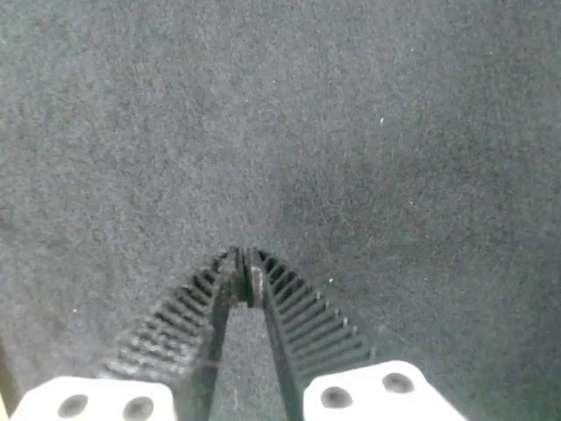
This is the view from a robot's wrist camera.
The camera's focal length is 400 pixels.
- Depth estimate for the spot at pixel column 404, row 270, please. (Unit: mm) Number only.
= 148
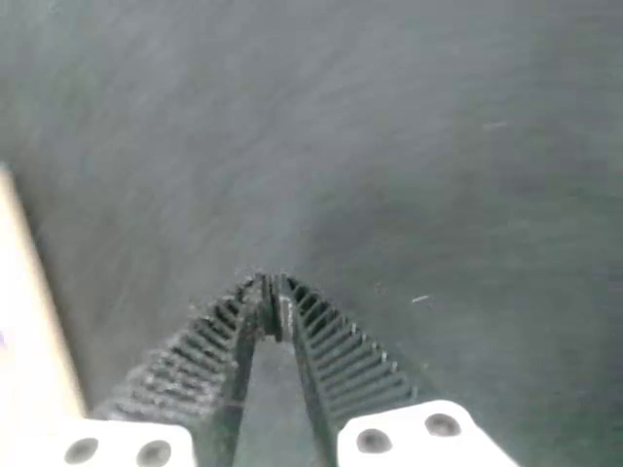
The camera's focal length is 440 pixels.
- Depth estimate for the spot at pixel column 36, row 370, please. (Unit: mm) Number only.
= 148
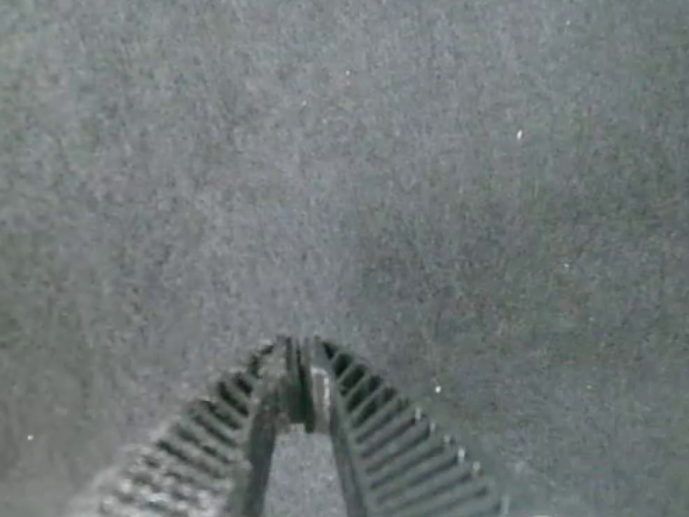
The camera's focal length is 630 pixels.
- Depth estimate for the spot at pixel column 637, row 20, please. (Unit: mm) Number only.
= 145
